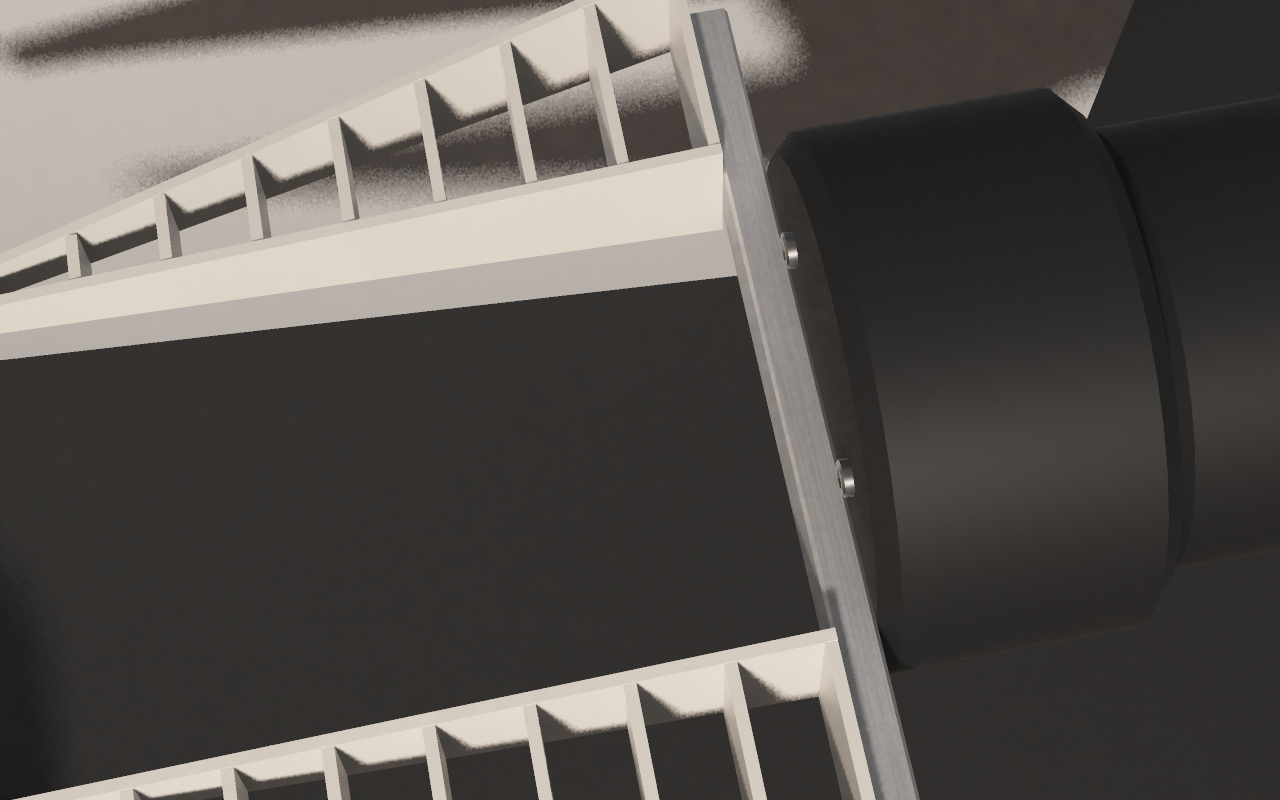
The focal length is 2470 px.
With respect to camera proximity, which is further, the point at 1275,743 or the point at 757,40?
the point at 1275,743

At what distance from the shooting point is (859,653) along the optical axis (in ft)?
1.031

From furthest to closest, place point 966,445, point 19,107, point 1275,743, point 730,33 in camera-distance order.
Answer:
point 1275,743 → point 19,107 → point 730,33 → point 966,445

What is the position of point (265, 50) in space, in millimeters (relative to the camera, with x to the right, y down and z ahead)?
(-66, -61, 433)

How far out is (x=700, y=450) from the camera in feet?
1.788

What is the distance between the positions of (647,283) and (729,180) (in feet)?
0.697

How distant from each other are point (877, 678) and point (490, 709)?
49mm

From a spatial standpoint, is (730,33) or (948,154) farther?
(730,33)

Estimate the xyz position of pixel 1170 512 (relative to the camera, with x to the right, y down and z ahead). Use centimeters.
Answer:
(6.6, 1.4, 30.7)

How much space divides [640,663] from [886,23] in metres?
0.153

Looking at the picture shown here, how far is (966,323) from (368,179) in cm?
21.2

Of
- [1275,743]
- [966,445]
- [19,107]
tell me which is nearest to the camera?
[966,445]

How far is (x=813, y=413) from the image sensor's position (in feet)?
1.079

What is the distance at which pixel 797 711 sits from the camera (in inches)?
20.68

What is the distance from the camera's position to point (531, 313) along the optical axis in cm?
55.6

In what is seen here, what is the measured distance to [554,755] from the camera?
20.54 inches

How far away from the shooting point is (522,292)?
552mm

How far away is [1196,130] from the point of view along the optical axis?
32.5 cm

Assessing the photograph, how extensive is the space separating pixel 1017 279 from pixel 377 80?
18.0 centimetres

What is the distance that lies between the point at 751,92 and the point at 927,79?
35mm

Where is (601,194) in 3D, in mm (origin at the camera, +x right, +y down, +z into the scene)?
(-5, -29, 345)

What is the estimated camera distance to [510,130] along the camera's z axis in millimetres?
475

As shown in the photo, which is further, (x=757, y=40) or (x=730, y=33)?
(x=757, y=40)
